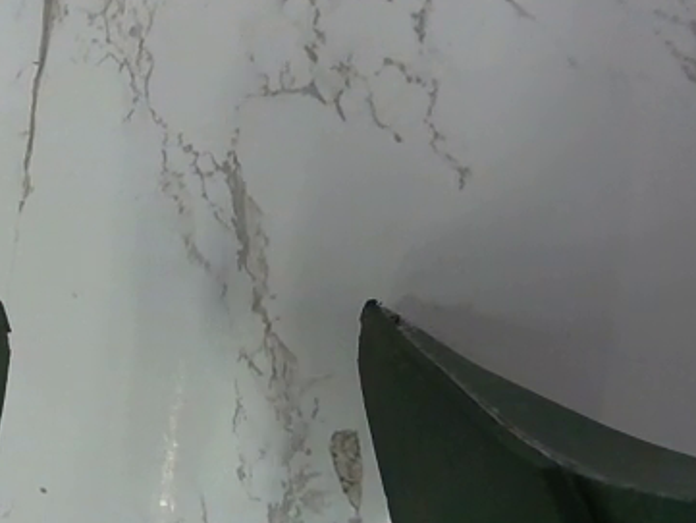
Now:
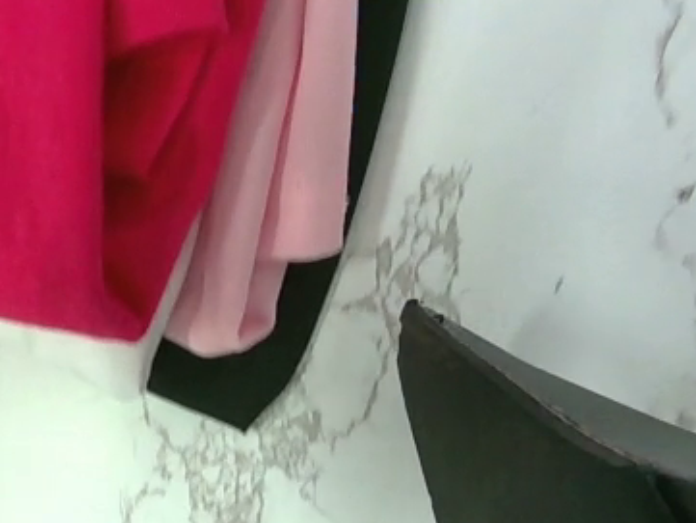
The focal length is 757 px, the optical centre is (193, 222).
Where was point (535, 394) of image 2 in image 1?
on the gripper
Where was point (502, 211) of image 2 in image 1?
out of view
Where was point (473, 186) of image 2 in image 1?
out of view
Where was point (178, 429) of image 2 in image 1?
out of view
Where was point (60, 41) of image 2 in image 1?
out of view
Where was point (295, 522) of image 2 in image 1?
out of view
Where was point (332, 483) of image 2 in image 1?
out of view
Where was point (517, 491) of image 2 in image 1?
on the gripper
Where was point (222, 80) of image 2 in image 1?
out of view
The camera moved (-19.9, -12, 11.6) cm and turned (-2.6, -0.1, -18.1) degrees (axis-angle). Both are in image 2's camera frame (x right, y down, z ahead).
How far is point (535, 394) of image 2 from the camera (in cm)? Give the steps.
In image 1: it moves with the camera, so can't triangulate
Estimated depth: about 9.8 cm
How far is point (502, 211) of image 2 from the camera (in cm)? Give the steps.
In image 1: out of view, so can't triangulate
Estimated depth: about 18.7 cm
